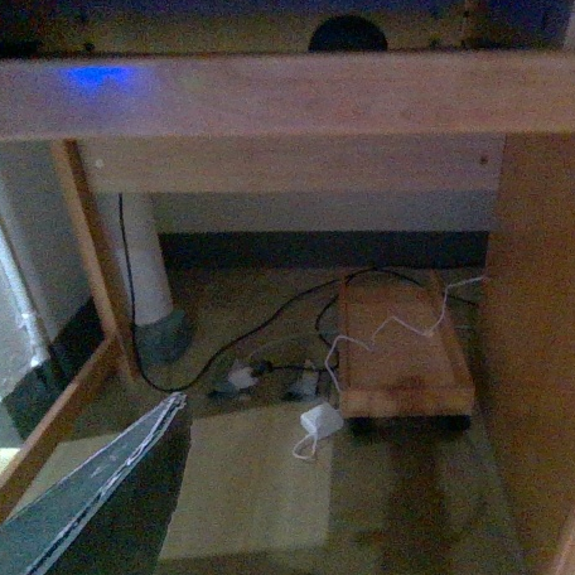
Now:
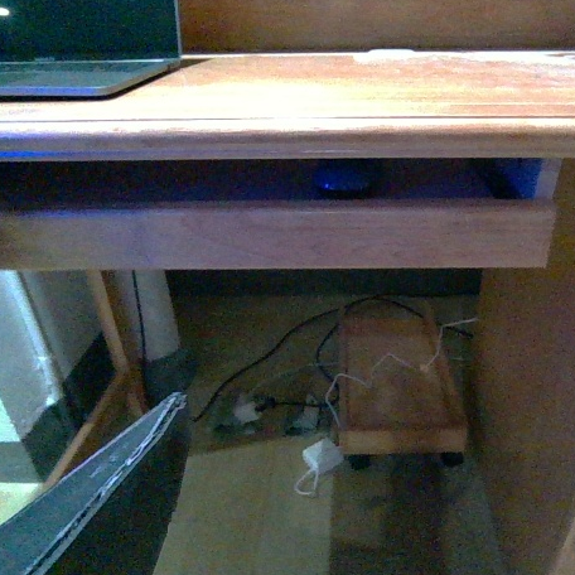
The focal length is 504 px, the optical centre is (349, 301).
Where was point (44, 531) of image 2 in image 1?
on the gripper
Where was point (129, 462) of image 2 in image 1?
on the gripper
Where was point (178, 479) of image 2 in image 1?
on the gripper
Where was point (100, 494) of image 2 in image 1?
on the gripper
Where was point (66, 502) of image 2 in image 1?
on the gripper
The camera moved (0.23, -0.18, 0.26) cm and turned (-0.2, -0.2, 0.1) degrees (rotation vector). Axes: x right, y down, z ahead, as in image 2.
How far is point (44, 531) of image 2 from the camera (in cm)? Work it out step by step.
Match in image 1: it moves with the camera, so can't triangulate
Estimated depth ≈ 6.4 cm
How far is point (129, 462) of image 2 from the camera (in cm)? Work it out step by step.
Match in image 1: it moves with the camera, so can't triangulate
Estimated depth ≈ 7.8 cm
